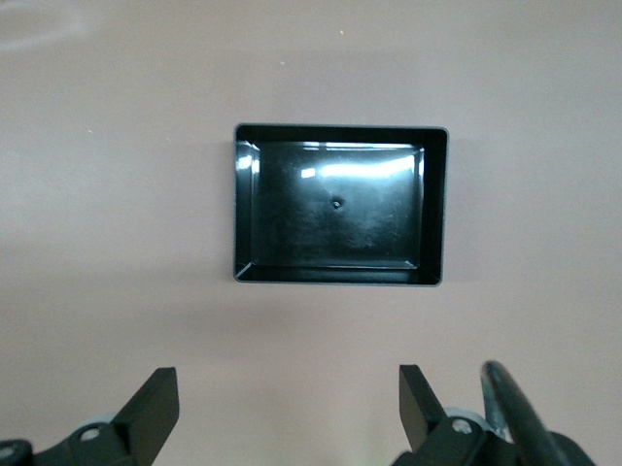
What depth would a depth sensor at the camera report for the spot at <453, 382>? Answer: approximately 26.9 inches
In this picture, how far from the camera is the spot at <523, 365>? Answer: approximately 26.7 inches
The spot at <513, 302> and the spot at <152, 366>: distance? Answer: approximately 26.4 inches
What distance is the spot at <553, 83> from the camera at? Answer: approximately 25.0 inches
Quick one: depth of the spot at <152, 366>? Answer: approximately 27.5 inches
How far does the spot at <251, 248> lie from the point of view of this shot? Answer: approximately 26.5 inches
depth of the spot at <418, 285> Answer: approximately 23.9 inches
Estimate the distance that separates the spot at <251, 248> and the spot at <553, 83>. Answer: approximately 23.4 inches
